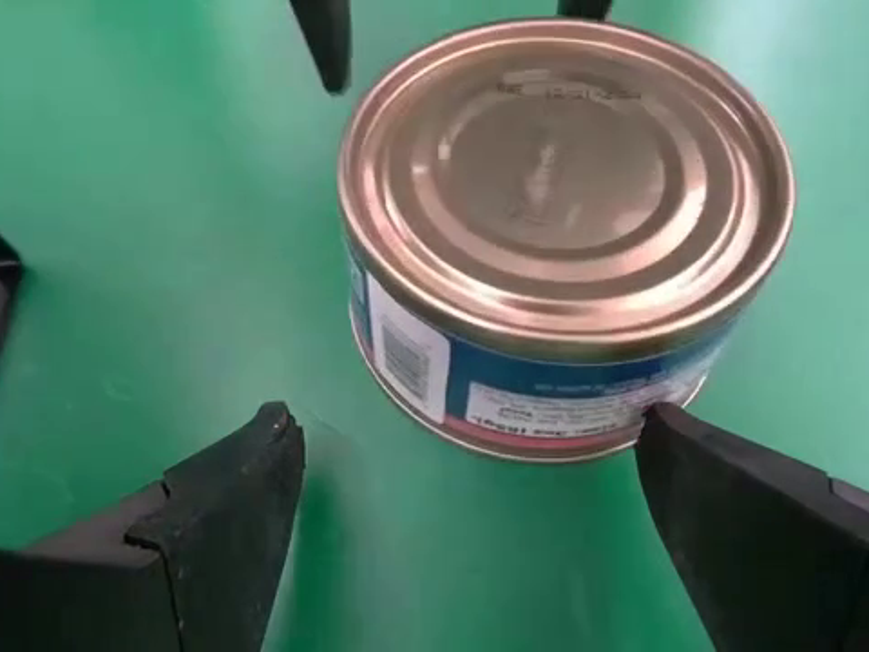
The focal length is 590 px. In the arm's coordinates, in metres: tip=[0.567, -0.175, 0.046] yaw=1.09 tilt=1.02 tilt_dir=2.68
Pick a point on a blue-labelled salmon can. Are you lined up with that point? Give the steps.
Blue-labelled salmon can: at (567, 183)
Where the gripper would land if lowered vertically: (469, 434)
Gap right in the picture ≈ 0.017 m
Gap up in the picture ≈ 0.024 m
Picture right, in the arm's axes = (cos(yaw), sin(yaw)) = (cos(1.09), sin(1.09)) = (0.462, 0.887)
Picture up, in the arm's axes = (-sin(yaw), cos(yaw)) = (-0.887, 0.462)
Move = gap right × picture right + gap up × picture up = 0.017 × (0.462, 0.887) + 0.024 × (-0.887, 0.462) = (-0.013, 0.026) m
Goal = tip + move = (0.567, -0.175) + (-0.013, 0.026) = (0.554, -0.149) m
Length of the move = √((-0.013)² + 0.026²) = 0.029 m
Lined up (within 0.02 m)? 0.029 ≥ 0.02, so no
